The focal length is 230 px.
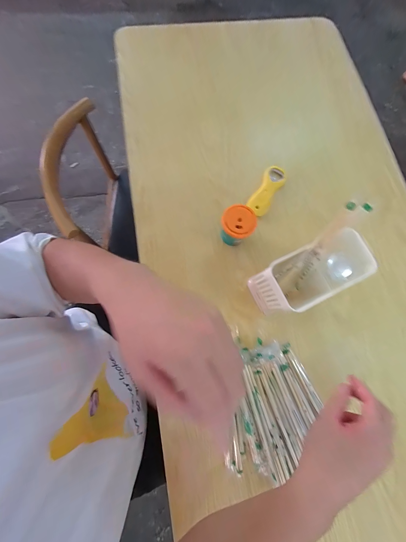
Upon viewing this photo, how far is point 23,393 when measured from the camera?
20.7cm

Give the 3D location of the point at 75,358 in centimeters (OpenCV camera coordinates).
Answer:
(-16.8, 11.5, 29.6)

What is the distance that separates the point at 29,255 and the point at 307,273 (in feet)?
1.290

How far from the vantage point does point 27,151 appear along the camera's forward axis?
1.319 metres

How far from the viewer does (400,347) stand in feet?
1.448

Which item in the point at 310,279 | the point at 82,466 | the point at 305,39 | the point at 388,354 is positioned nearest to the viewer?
the point at 82,466

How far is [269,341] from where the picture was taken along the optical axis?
1.332 ft

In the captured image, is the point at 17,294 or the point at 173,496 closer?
the point at 17,294

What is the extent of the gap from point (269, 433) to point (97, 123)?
155.1cm

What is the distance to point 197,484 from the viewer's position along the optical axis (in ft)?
1.223

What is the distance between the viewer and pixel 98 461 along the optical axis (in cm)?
26.1

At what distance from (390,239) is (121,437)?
597 millimetres

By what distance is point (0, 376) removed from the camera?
0.199m

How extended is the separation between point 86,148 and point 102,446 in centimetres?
145.4

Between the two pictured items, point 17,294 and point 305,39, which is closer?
point 17,294

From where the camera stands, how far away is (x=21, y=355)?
0.225 m

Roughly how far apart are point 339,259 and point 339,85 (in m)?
0.538

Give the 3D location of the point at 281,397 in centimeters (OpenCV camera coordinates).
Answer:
(12.8, 20.5, 36.5)

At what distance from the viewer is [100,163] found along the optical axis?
134.7cm

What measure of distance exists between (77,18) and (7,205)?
1.548m

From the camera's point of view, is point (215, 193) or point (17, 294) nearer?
point (17, 294)

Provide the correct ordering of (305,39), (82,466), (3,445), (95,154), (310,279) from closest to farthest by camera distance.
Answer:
(3,445)
(82,466)
(310,279)
(305,39)
(95,154)

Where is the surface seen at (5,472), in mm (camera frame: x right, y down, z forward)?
(-150, 153, 171)
